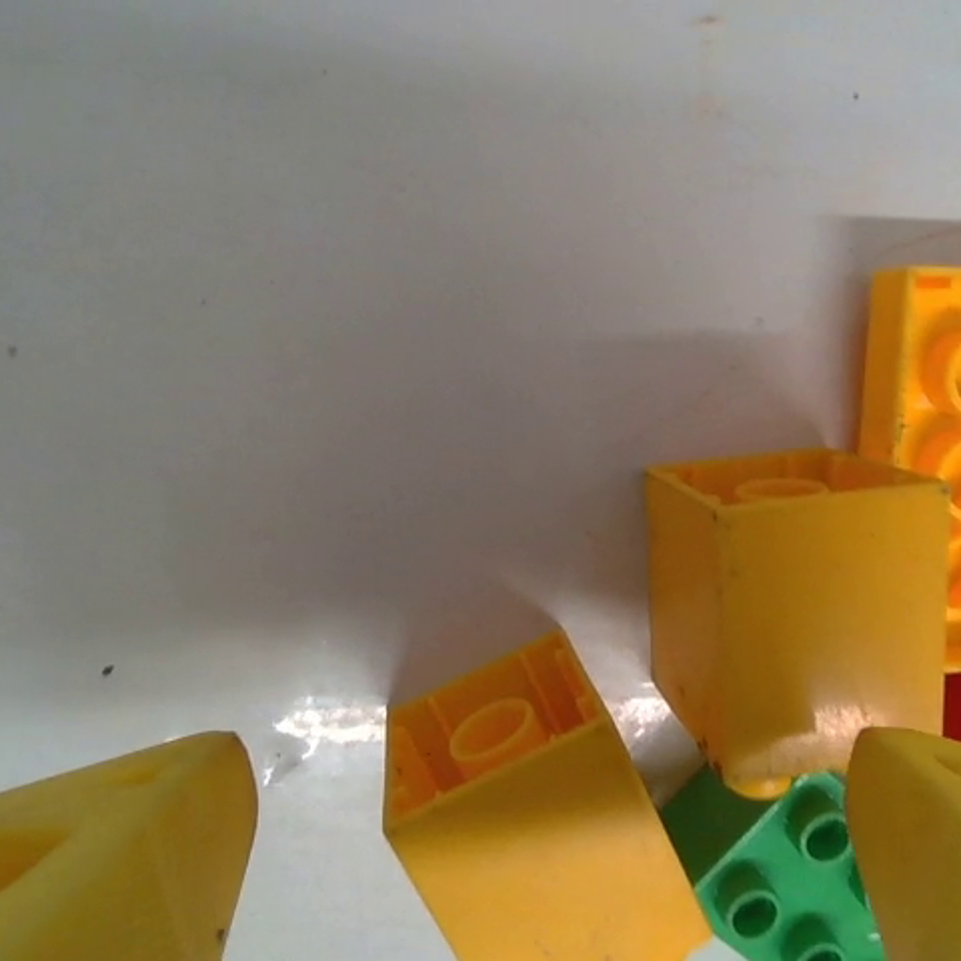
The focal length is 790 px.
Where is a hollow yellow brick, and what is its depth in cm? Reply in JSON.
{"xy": [523, 829], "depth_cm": 9.9}
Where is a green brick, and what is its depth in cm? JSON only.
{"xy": [771, 871], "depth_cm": 12.1}
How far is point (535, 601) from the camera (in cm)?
12.7
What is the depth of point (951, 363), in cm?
11.7
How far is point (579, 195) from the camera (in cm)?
11.7
